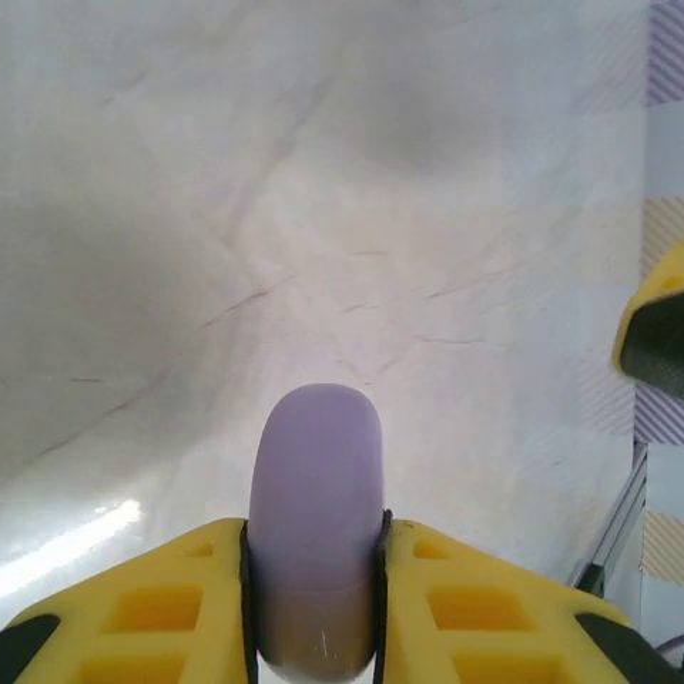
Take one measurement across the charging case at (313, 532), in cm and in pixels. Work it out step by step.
Actual size ≈ 1.9 cm
Edge pixels: (246, 527), (378, 537)
Size in pixels = √((378 − 246)² + (537 − 527)²) = 132 px
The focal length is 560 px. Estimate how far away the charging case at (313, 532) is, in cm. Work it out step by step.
Depth = focal length × actual size ÷ size in pixels = 560 × 1.9 ÷ 132 = 8.1 cm
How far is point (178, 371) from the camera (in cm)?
13.0
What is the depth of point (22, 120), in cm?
10.0
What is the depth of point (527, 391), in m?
0.309
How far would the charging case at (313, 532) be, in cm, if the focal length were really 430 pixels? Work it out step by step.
Depth = focal length × actual size ÷ size in pixels = 430 × 1.9 ÷ 132 = 6.2 cm
